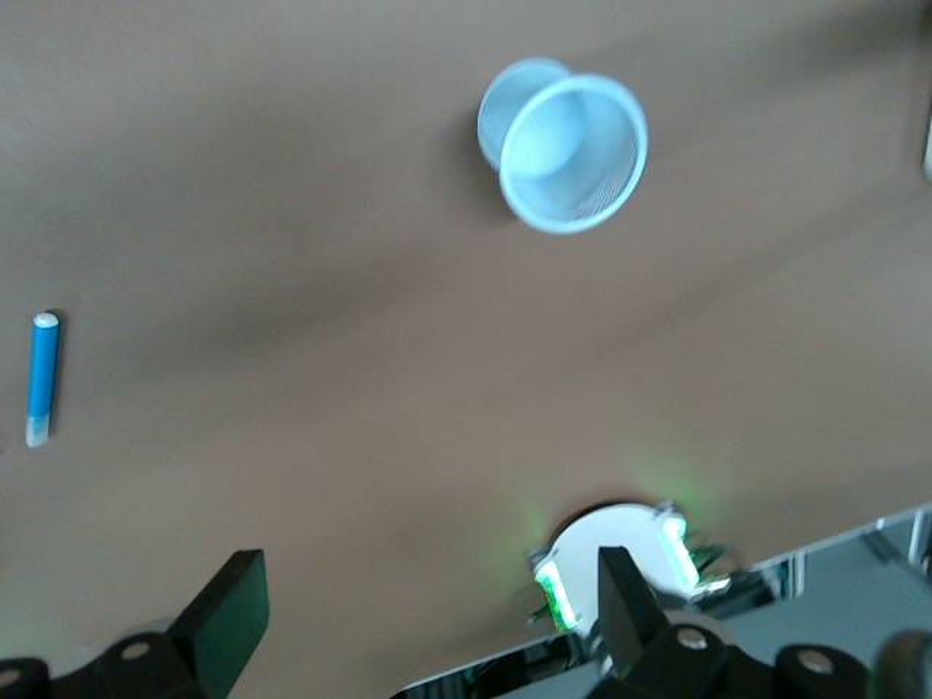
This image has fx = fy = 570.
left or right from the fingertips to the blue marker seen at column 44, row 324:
Left.
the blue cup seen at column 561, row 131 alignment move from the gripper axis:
Right: 8.0 cm, then up: 19.0 cm.
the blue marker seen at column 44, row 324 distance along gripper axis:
27.0 cm.
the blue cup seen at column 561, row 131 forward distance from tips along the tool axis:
26.9 cm.
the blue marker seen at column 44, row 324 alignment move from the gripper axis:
Left: 30.9 cm, then up: 5.0 cm.
